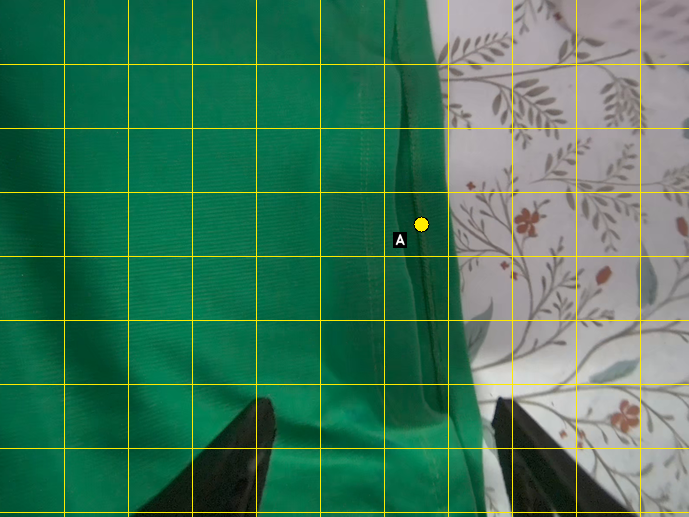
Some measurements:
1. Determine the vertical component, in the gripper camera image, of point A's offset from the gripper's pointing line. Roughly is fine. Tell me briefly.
Just 4 centimeters up.
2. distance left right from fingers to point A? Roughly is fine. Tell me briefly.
Something like 2 centimeters right.
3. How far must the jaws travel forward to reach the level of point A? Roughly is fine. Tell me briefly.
About 7 centimeters, forward only.
